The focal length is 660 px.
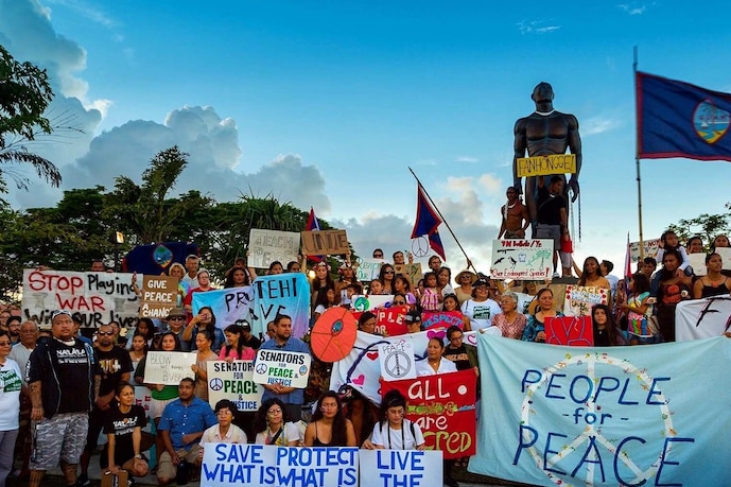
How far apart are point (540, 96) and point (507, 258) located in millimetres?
4349

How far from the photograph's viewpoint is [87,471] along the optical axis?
24.5ft

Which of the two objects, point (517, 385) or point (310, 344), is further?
point (310, 344)

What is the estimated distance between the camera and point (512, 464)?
660cm

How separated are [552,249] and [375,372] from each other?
13.4 feet

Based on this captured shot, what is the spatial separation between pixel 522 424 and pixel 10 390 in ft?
16.3

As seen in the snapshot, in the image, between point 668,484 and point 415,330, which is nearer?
point 668,484

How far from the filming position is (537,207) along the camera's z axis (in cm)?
1249

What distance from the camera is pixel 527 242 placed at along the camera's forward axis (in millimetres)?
10185

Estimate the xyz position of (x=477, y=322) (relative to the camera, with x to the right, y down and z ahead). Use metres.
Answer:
(1.50, 1.05, 8.66)

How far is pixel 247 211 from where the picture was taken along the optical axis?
32320 mm

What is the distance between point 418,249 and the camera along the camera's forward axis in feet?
42.0

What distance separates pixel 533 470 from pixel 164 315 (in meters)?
6.11

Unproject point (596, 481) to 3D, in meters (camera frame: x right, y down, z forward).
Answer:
(2.23, 2.30, 6.17)

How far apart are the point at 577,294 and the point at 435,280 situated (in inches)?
94.6

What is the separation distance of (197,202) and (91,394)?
2833 centimetres

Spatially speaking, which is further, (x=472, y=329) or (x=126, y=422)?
(x=472, y=329)

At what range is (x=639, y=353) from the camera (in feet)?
20.8

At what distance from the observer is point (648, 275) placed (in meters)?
8.47

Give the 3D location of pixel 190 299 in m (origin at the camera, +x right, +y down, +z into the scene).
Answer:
(-2.63, 0.85, 10.01)

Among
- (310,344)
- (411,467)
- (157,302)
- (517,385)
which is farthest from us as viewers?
(157,302)

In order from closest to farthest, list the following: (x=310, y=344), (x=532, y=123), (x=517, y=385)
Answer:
(x=517, y=385) → (x=310, y=344) → (x=532, y=123)

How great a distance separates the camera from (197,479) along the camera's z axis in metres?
7.20
